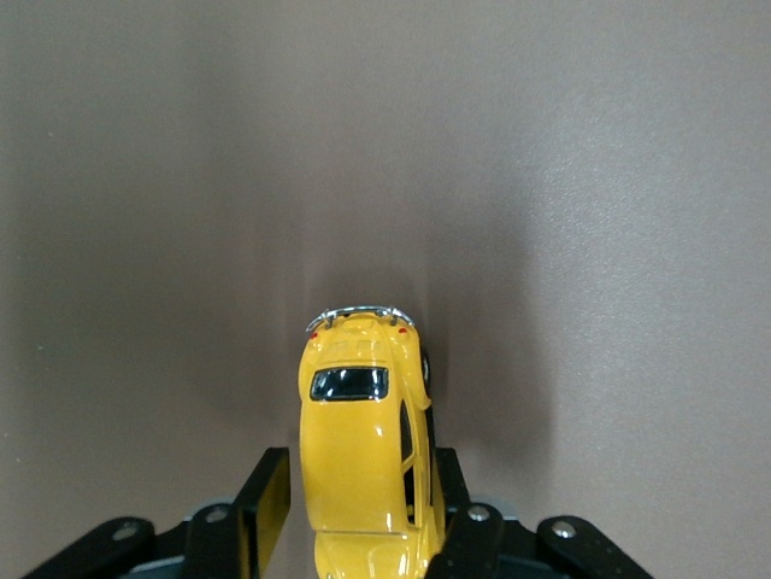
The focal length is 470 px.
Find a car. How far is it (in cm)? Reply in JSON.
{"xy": [368, 457], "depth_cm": 14.8}
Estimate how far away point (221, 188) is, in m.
0.188
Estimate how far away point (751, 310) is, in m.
0.155
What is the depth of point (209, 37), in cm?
18.4
